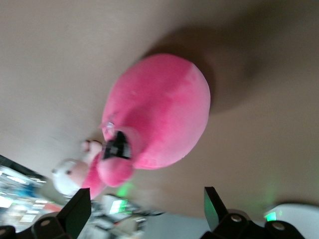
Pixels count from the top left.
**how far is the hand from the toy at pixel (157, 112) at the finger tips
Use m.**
0.088

